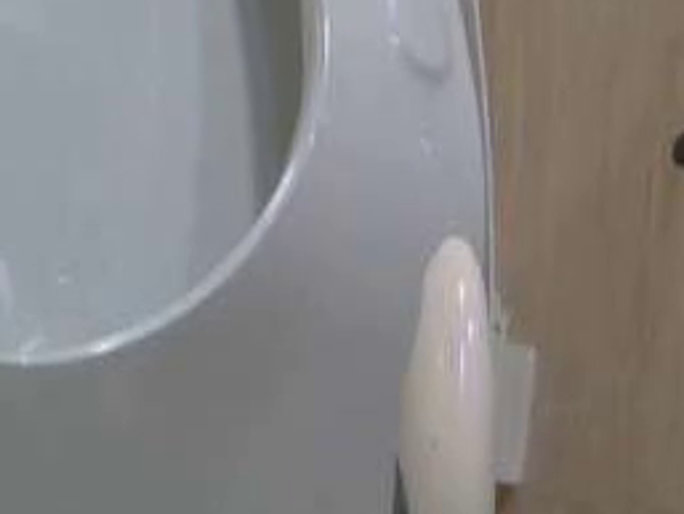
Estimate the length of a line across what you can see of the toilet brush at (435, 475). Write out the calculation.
Real size ≈ 1.8 cm
Opposite edges: (400, 476), (493, 474)
Size in pixels = √((493 − 400)² + (476 − 474)²) = 93 px
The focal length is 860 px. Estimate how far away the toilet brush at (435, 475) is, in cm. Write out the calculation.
Depth = focal length × real size / size in pixels = 860 × 1.8 / 93 = 16.6 cm
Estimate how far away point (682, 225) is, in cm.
61.0
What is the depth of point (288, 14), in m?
0.351
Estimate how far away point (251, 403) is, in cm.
28.3
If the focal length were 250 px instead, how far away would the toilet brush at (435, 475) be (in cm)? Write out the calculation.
Depth = focal length × real size / size in pixels = 250 × 1.8 / 93 = 4.8 cm
